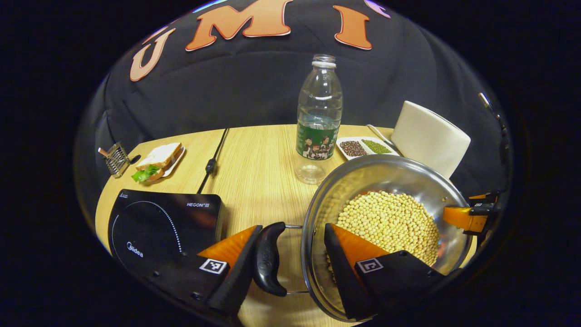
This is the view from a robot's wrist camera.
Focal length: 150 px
Input: Depth reading at the desk at (259, 172) in millimetres? Answer in JSON.
Output: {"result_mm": 274}
Input: Report the point-to-point distance between the desk at (259, 172) and the spot at pixel (332, 122). Report lengths in millimetres. Answer in JSON.
Output: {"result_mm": 168}
Input: Quick sanity check: the spot at pixel (372, 165) more than 130 mm out from the camera? Answer in JSON.
Output: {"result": true}
Input: From where this photo was taken, how far away is the spot at pixel (332, 122) in millimetres? Answer in JSON.
Output: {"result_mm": 188}
Input: Distance of the spot at pixel (346, 259) from the lens in millimetres? Answer in JSON.
Output: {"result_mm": 76}
Input: Which would the camera see as farther away: the spot at pixel (186, 160) or the spot at pixel (258, 91)? Answer in JSON.
Output: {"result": "spot at pixel (258, 91)"}
